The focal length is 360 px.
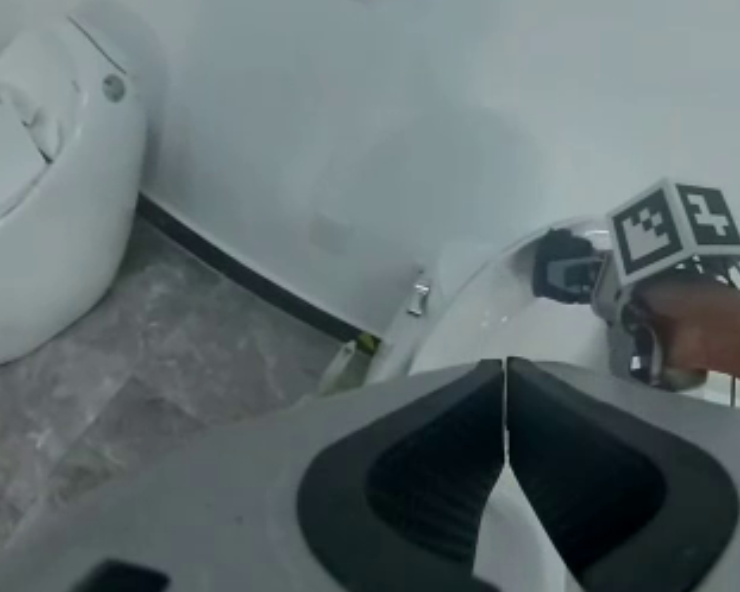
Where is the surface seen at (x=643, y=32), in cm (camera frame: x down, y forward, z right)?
(-44.8, 38.7, 45.9)

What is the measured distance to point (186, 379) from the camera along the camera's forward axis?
93.5 centimetres

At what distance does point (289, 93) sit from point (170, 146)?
435 millimetres

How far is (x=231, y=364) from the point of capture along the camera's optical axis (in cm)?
100.2

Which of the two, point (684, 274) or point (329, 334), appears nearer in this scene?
point (684, 274)

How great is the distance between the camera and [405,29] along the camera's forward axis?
21.73 inches

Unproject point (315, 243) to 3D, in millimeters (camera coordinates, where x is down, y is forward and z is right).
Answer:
(-128, 948, -141)

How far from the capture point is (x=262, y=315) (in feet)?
3.686

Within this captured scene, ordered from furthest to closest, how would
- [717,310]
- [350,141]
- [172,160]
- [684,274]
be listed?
[172,160] → [350,141] → [684,274] → [717,310]

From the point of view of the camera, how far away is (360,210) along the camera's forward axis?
83.6 cm

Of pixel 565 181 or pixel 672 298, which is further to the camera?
pixel 565 181

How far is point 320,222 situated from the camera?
0.901 metres

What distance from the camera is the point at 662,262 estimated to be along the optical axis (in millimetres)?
191

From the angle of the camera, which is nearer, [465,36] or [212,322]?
[465,36]

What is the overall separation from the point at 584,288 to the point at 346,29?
64.4 centimetres

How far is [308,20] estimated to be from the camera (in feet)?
1.987

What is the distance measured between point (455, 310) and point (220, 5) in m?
0.808

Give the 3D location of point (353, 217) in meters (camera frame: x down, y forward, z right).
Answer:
(-0.180, 0.856, -0.043)

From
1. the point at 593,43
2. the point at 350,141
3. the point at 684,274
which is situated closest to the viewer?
the point at 684,274

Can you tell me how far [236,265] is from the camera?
43.52 inches

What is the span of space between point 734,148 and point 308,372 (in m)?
1.177

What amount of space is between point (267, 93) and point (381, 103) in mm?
273

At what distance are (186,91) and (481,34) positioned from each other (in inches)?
28.86
